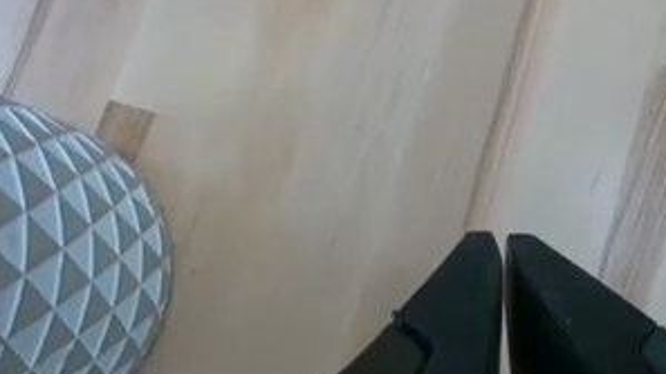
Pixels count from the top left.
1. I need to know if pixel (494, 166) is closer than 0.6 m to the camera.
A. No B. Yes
B
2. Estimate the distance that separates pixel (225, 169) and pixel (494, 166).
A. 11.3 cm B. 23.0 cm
A
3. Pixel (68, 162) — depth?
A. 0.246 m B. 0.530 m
A
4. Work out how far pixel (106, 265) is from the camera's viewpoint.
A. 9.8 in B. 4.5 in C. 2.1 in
A
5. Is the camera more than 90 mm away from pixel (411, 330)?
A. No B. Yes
A
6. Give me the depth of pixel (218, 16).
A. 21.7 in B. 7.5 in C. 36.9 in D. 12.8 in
D
